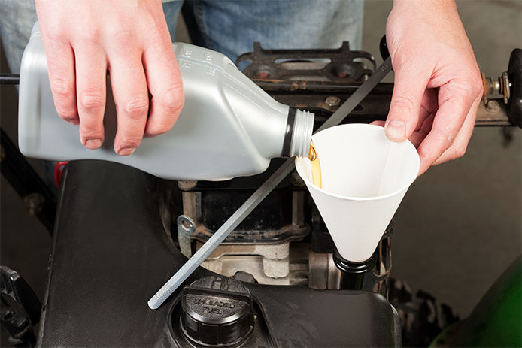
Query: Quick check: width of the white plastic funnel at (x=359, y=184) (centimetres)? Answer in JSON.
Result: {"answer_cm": 8.6}
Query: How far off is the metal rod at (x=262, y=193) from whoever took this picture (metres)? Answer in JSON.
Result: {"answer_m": 0.756}
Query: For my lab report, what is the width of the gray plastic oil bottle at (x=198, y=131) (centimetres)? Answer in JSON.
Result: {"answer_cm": 10.3}
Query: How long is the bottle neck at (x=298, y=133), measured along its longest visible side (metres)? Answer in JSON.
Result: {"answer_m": 0.035}
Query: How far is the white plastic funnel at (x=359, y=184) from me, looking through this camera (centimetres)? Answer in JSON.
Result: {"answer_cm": 77.4}
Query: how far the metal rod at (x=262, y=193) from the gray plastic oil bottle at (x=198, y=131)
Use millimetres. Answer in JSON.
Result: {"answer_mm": 88}
